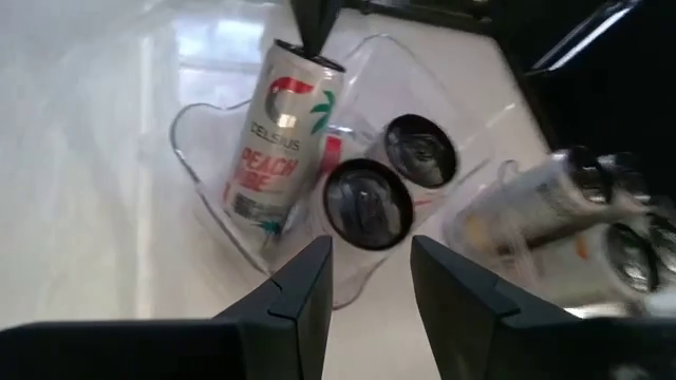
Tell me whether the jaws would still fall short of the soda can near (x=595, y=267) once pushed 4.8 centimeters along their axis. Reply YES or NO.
YES
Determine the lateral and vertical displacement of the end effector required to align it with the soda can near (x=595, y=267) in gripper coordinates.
Shift 17.5 centimeters right and 8.5 centimeters down.
